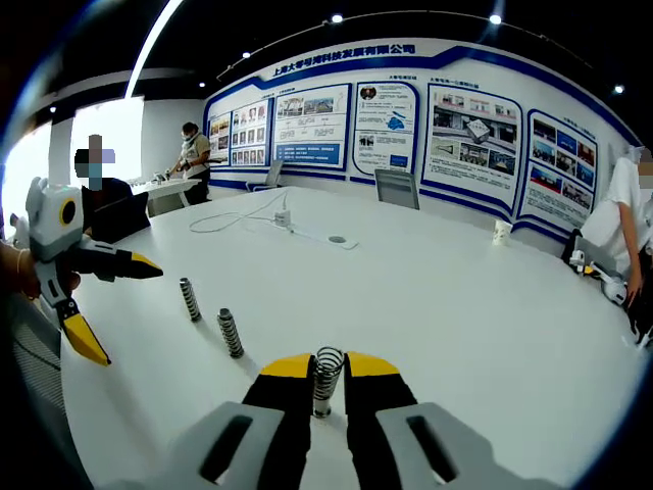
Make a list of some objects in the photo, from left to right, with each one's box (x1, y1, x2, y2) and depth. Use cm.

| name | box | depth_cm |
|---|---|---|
| gray chair | [246, 160, 284, 192] | 262.3 |
| white power strip | [274, 209, 291, 229] | 54.2 |
| gray chair | [375, 168, 419, 210] | 142.5 |
| white paper cup | [493, 219, 512, 245] | 56.4 |

